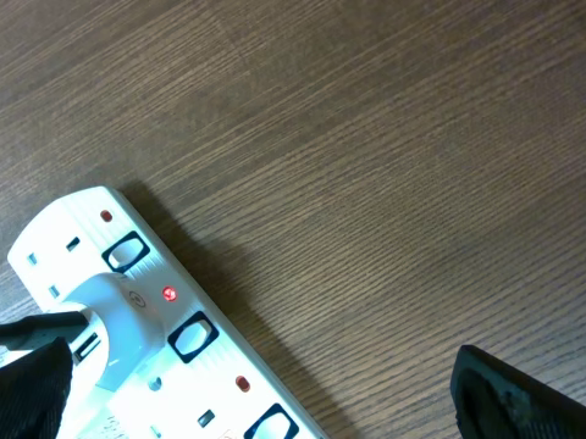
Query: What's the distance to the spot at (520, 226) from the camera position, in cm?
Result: 19.0 centimeters
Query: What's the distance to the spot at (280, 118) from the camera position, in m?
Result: 0.215 meters
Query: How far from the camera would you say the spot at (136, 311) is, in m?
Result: 0.158 meters
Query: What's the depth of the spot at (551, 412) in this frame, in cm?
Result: 6.7 centimeters
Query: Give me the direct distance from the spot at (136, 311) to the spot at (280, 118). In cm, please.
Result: 12.3 centimeters
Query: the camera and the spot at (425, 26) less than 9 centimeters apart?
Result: No
